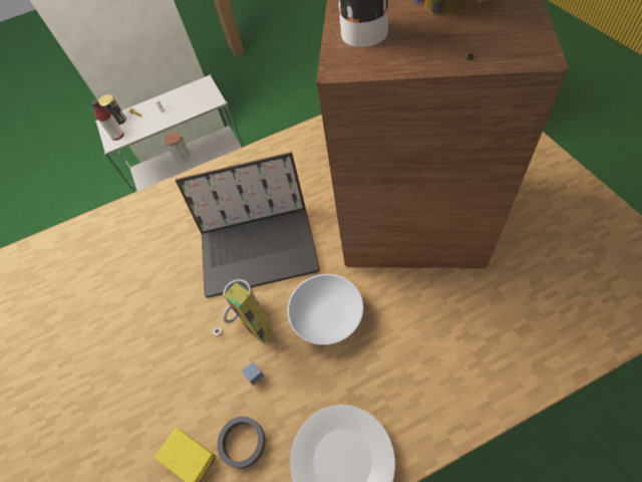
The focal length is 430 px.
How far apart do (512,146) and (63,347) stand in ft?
3.716

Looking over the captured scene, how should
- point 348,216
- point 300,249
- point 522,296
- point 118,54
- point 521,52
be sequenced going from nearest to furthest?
1. point 521,52
2. point 348,216
3. point 522,296
4. point 300,249
5. point 118,54

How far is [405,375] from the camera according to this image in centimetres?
95.3

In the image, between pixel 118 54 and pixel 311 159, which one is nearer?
pixel 311 159

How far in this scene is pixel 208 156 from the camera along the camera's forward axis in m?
2.180

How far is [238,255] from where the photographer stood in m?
1.168

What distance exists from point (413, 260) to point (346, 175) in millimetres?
352

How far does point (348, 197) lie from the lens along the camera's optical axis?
875mm

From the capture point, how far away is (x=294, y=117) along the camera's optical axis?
2741mm

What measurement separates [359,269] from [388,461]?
1.473 ft

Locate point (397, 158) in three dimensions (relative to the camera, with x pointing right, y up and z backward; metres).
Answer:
(0.138, 0.149, -0.770)

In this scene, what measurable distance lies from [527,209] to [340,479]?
81.5 centimetres

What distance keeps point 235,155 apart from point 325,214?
0.398 m

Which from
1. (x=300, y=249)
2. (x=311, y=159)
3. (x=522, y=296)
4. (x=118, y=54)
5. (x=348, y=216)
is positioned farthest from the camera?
(x=118, y=54)

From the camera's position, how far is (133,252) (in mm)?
1232

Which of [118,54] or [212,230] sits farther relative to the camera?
[118,54]

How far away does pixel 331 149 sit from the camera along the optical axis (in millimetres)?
764

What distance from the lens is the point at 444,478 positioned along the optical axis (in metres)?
1.570

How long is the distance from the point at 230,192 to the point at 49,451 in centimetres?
72.6

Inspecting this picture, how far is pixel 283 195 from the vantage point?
3.871 ft

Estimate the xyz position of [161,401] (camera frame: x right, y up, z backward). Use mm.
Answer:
(-369, -369, -988)

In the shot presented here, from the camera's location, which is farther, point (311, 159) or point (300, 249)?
point (311, 159)

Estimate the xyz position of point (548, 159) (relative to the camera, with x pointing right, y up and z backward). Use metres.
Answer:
(0.654, 0.235, -1.233)
